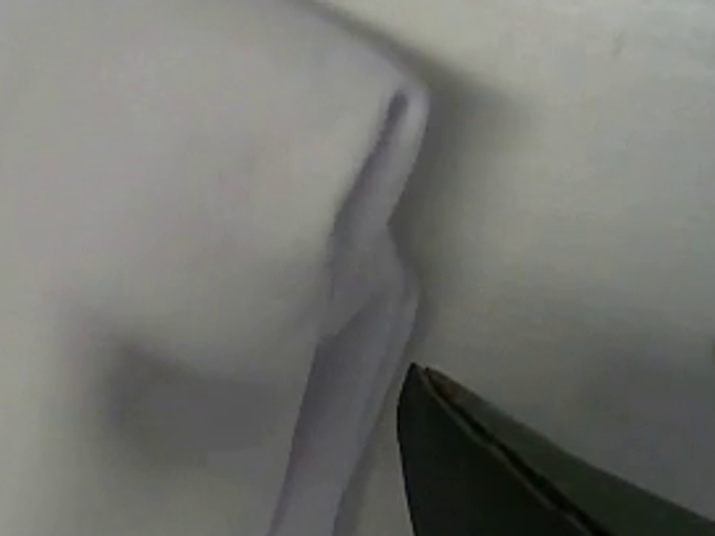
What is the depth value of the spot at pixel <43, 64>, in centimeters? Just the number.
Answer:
23.5
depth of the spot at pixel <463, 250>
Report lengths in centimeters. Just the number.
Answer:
20.2
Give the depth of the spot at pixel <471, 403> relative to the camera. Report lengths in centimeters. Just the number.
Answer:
12.9
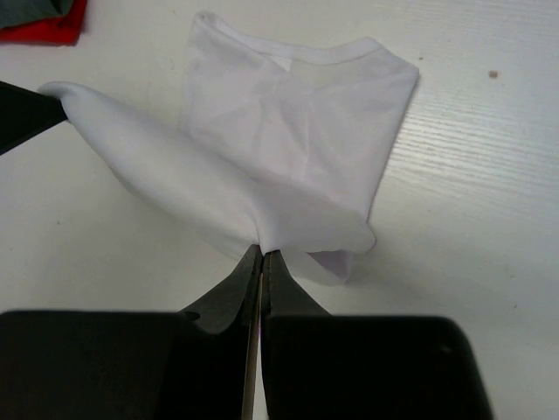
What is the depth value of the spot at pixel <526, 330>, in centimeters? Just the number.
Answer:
26.2
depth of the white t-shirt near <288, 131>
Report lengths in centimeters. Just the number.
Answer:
32.8
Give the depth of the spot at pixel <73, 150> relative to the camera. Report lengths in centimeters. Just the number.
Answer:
44.9
